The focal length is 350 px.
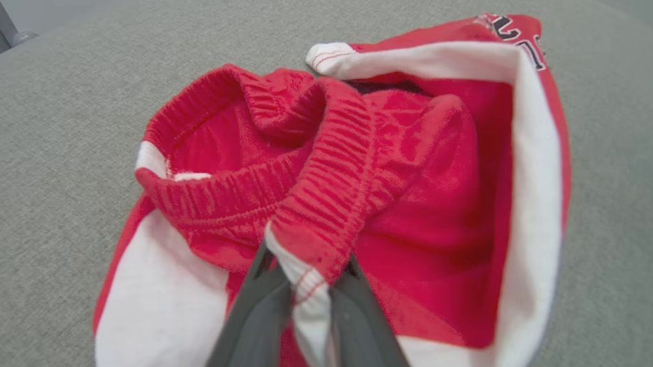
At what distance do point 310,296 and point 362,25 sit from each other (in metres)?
0.239

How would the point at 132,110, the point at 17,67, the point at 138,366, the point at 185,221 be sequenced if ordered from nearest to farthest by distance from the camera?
the point at 138,366
the point at 185,221
the point at 132,110
the point at 17,67

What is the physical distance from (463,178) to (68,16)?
0.634 meters

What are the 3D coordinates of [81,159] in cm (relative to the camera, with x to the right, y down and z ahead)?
(-12.4, -1.2, 17.0)

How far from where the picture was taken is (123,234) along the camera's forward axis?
12.1 cm

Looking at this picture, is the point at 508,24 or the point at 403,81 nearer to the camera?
the point at 403,81

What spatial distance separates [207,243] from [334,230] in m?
0.050

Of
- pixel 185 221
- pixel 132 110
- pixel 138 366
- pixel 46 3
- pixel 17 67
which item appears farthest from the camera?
pixel 46 3

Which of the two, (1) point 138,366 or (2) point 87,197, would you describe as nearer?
(1) point 138,366

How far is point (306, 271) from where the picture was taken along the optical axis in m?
0.081

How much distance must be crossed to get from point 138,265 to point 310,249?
6.6cm

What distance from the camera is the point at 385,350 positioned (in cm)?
6.2

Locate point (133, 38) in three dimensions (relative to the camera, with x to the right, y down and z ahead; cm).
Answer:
(-13.9, -10.4, 24.6)

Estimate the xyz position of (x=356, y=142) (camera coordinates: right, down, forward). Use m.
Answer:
(0.009, -0.012, 0.104)

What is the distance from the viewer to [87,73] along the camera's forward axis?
0.216 metres

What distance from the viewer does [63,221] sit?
14.8 centimetres

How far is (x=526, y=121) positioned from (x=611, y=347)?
12.2cm

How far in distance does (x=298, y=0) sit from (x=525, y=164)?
25.0 cm

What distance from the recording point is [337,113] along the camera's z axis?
0.109m

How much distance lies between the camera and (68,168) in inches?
6.53

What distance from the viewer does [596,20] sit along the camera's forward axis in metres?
0.318

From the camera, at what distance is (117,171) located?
16.7 centimetres

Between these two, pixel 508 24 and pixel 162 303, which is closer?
pixel 162 303
